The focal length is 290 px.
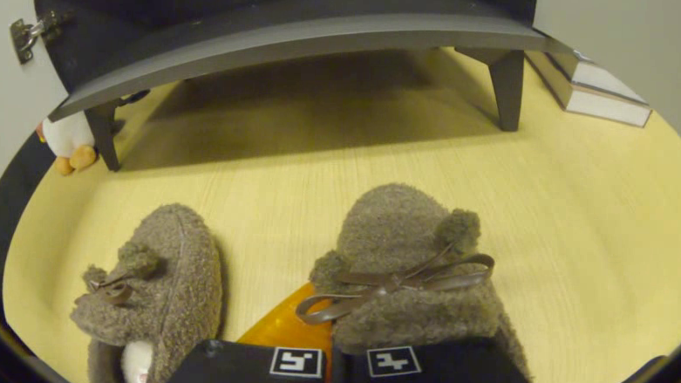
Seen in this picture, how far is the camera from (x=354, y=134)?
263 millimetres

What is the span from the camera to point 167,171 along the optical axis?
0.844 ft

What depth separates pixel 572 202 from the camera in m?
0.184

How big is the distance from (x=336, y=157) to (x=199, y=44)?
0.163m

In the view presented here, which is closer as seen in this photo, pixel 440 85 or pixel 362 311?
pixel 362 311

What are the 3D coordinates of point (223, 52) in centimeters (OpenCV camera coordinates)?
(-7.7, -9.9, 14.8)

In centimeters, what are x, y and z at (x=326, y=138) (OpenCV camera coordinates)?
(-1.4, -5.8, 26.4)

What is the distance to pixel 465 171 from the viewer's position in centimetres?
22.2

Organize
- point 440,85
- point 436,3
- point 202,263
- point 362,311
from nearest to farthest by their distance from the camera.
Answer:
point 362,311 → point 202,263 → point 436,3 → point 440,85

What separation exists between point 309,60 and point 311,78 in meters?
0.067

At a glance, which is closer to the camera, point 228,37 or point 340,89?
point 228,37

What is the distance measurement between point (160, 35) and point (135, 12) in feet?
0.313

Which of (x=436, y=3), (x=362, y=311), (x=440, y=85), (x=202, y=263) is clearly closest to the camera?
(x=362, y=311)

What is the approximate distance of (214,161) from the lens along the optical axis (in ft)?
0.851

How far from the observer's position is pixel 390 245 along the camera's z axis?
5.13 inches

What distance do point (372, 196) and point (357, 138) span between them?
0.114 metres

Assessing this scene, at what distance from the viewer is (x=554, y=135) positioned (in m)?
0.238

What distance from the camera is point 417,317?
91 millimetres

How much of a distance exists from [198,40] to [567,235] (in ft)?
1.179

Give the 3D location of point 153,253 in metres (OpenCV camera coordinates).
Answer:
(-0.103, 0.042, 0.126)

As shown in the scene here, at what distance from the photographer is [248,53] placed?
0.151 metres

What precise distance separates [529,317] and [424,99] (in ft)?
0.884

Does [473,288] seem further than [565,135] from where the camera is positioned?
No
